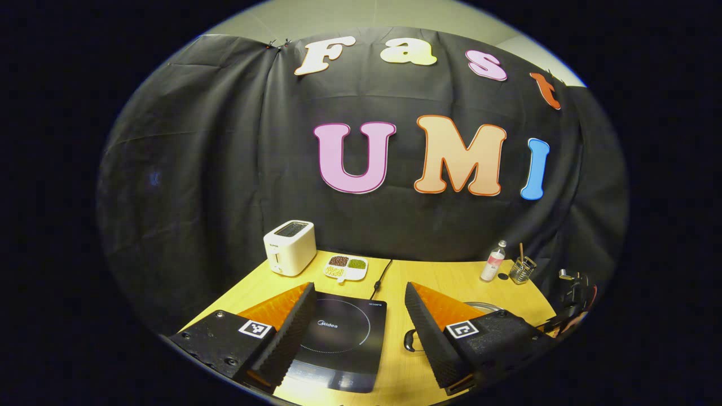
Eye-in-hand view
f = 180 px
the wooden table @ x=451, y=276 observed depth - 61.4 cm
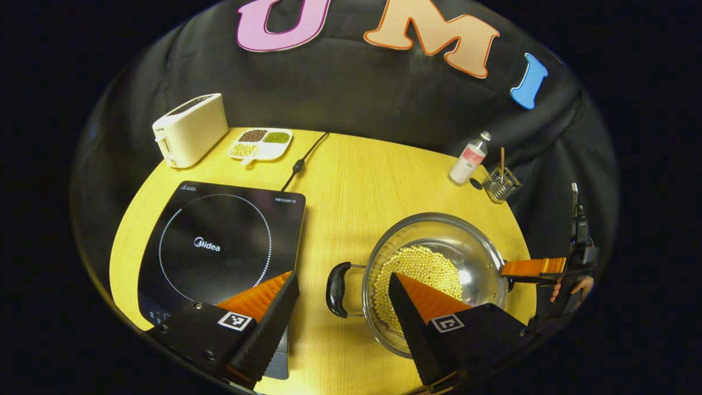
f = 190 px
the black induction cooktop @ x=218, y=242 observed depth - 21.0 cm
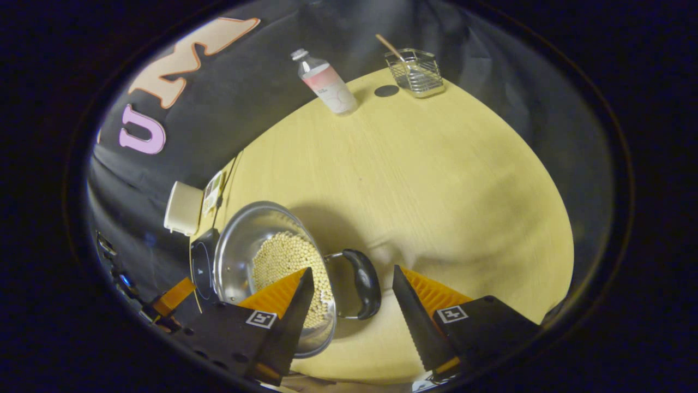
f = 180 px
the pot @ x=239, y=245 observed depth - 27.6 cm
